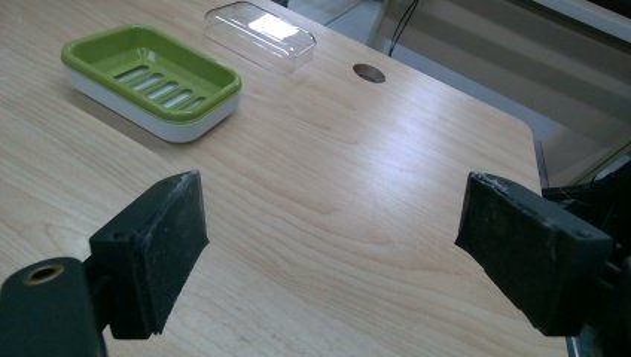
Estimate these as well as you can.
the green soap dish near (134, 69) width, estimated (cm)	13.3
